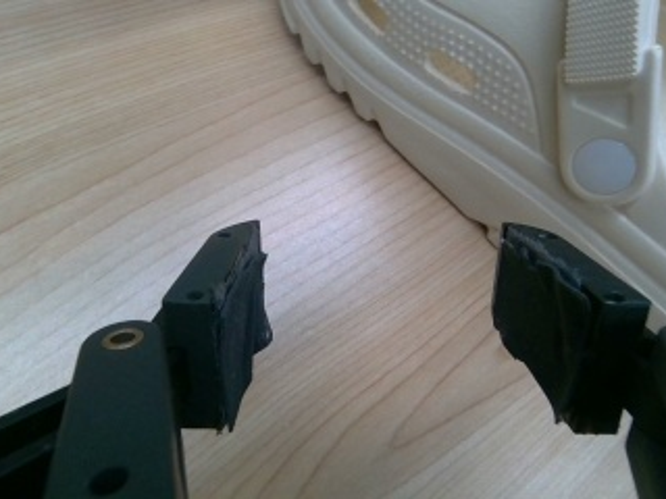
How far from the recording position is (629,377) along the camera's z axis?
0.073 meters

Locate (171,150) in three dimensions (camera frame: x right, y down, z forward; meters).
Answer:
(-0.056, -0.034, 0.157)

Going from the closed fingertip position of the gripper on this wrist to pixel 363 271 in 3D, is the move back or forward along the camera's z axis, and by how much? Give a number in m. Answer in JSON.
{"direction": "forward", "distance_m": 0.044}

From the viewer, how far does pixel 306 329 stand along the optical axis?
0.473 ft

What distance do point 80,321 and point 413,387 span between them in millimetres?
103

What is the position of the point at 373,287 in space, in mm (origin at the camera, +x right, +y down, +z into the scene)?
(14, 13, 154)

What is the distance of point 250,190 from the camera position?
0.517 ft

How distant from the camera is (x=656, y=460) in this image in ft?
0.214

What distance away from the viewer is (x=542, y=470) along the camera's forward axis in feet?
0.471

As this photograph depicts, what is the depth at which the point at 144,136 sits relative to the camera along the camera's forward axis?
157mm

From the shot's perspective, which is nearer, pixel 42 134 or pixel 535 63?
pixel 535 63

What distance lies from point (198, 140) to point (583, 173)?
0.409 ft

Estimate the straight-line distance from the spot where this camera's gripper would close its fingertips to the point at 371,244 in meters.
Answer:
0.049

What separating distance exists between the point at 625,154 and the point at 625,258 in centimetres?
3.4

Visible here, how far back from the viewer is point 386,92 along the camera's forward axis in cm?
16.1

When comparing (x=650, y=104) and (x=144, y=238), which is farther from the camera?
(x=144, y=238)

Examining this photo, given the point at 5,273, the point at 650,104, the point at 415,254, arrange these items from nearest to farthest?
the point at 650,104, the point at 5,273, the point at 415,254

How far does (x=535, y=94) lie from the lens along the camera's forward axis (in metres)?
0.131

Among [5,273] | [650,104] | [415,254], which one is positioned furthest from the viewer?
[415,254]

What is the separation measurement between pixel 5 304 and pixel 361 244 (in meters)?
0.109

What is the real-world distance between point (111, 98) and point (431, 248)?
0.126 m

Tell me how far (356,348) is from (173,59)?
0.127 metres

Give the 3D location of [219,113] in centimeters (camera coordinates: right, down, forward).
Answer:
(-4.2, -5.0, 16.6)

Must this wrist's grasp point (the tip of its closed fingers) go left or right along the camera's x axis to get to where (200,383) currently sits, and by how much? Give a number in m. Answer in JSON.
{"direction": "left", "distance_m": 0.032}

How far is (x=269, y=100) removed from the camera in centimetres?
17.3

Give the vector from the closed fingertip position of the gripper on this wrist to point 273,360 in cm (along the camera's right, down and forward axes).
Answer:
(-2.9, 3.2, 2.7)

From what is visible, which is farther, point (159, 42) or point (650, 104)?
point (159, 42)
